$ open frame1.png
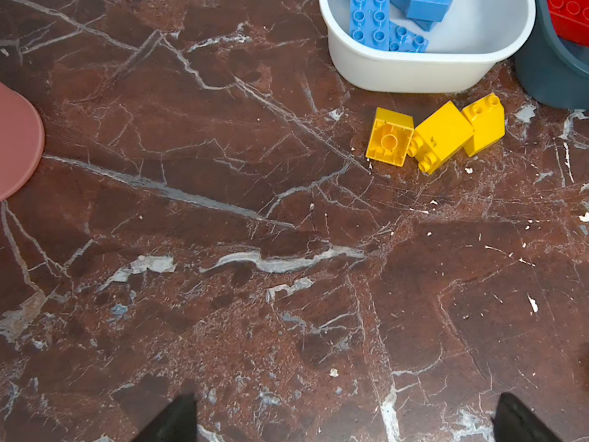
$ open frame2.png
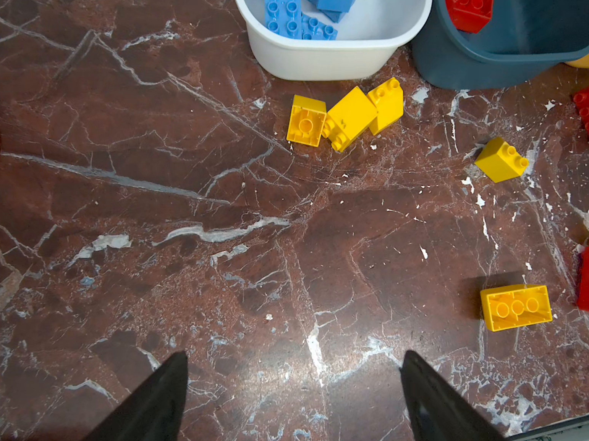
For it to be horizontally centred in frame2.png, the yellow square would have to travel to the left.
